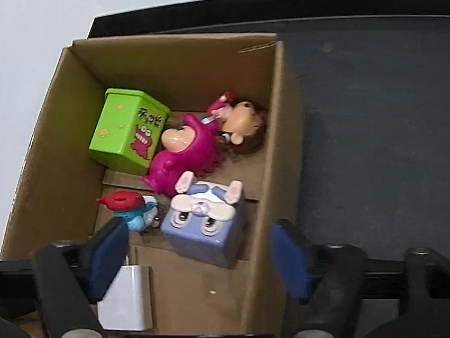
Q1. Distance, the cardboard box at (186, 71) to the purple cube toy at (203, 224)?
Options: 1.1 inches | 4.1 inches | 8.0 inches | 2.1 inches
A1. 4.1 inches

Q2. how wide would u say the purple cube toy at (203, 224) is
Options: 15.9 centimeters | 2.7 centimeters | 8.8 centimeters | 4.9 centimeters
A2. 4.9 centimeters

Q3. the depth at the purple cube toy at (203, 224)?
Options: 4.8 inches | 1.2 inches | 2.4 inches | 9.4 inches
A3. 9.4 inches

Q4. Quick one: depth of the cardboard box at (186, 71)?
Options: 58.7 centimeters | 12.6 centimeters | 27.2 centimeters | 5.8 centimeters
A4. 27.2 centimeters

